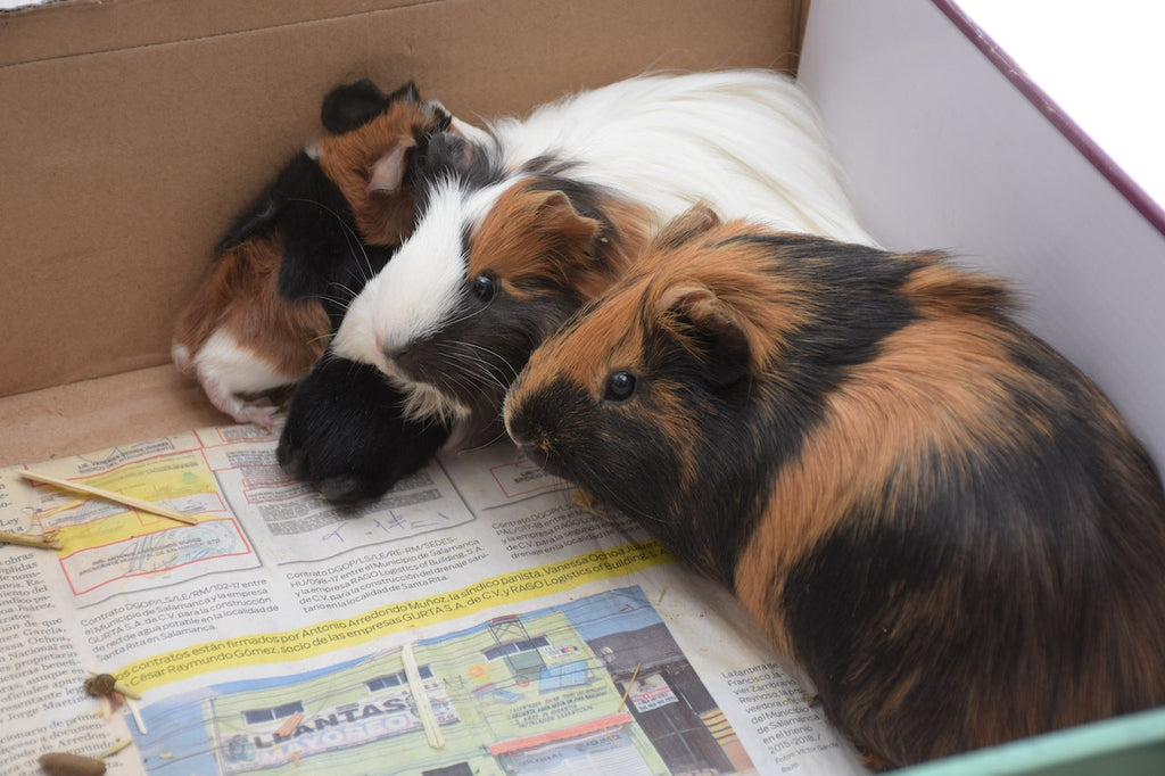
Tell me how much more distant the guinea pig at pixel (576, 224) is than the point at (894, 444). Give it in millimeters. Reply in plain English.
Estimated 66 mm.
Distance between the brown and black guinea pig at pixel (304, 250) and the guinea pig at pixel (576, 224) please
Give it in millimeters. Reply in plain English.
Just about 107 mm.
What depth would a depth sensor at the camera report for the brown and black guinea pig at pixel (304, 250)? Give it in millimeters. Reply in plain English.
The depth is 562 mm.
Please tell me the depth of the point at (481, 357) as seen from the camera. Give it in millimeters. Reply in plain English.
Roughly 514 mm.
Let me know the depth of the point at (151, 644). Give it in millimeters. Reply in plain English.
Maybe 497 mm.
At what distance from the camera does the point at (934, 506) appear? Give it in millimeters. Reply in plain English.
The point at (934, 506) sits about 433 mm away.
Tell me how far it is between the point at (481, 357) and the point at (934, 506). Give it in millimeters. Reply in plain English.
Roughly 151 mm.
